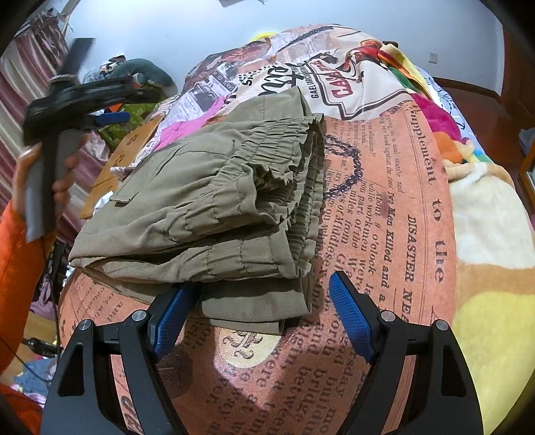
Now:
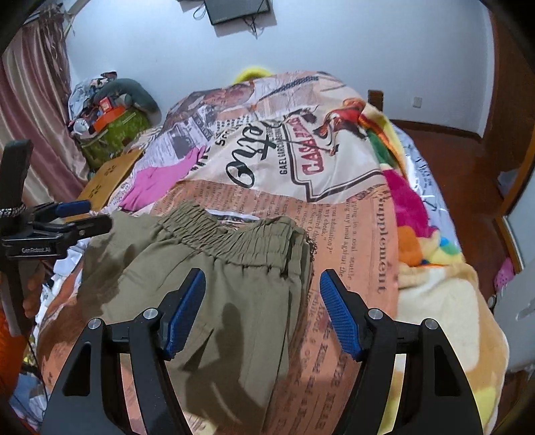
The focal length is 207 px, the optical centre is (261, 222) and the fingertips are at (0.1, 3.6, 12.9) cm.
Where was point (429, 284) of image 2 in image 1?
[475, 174]
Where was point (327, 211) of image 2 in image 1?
[363, 126]
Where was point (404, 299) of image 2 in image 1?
[455, 190]
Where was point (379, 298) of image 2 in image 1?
[431, 188]
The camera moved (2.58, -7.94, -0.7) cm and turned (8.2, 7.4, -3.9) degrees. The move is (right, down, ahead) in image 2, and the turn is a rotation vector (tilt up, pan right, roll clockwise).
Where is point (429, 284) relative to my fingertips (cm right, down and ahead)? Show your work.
Match in image 1: (475, 174)
Lens distortion: too large to triangulate
Depth by eye ≈ 15.7 cm
Right of the camera ≈ 17.7 cm
Down from the camera ≈ 6.6 cm
Offset = (right, down, depth) − fingertips = (17.7, 6.6, 15.7) − (0.1, 3.6, 12.9) = (17.6, 3.0, 2.8) cm
If I closed now, would that point be between the fingertips? no
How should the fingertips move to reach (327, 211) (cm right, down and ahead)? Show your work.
Match in image 1: (363, 126)
Lens distortion: too large to triangulate
Depth by eye ≈ 30.7 cm
Right of the camera ≈ 10.1 cm
Down from the camera ≈ -1.6 cm
Offset = (right, down, depth) − fingertips = (10.1, -1.6, 30.7) − (0.1, 3.6, 12.9) = (10.0, -5.2, 17.8) cm
If I closed now, would that point be between the fingertips? no
